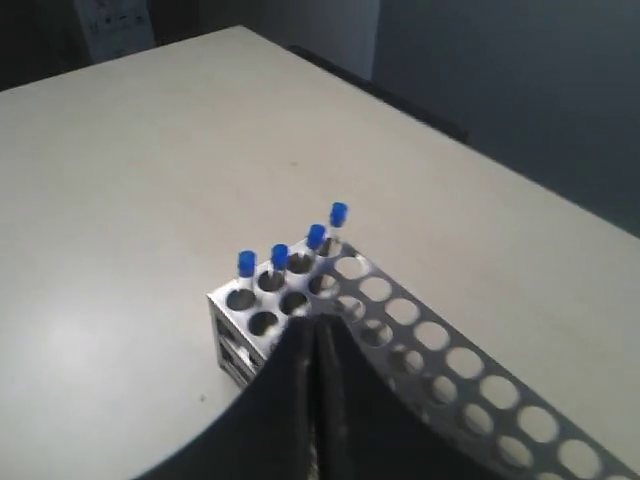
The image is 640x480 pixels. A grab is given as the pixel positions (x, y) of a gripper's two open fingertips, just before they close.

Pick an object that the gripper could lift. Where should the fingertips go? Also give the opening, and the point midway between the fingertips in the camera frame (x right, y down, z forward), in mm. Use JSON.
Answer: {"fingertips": [[320, 239], [352, 236]], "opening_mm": 25, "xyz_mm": [14, 14, 379]}

